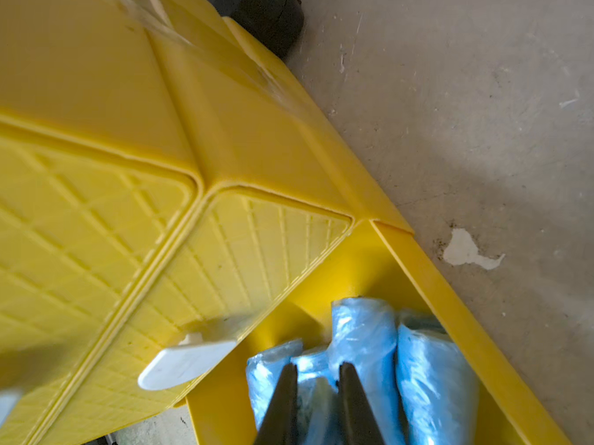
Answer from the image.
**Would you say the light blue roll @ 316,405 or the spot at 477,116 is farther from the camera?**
The spot at 477,116.

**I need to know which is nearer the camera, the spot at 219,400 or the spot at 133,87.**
The spot at 133,87.

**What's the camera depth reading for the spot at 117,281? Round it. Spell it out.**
Nine centimetres.

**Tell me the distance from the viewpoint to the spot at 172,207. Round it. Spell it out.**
Seven centimetres.

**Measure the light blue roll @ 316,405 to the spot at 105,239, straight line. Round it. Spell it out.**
Six centimetres.

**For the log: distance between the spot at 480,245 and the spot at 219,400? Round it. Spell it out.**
Twenty-one centimetres.

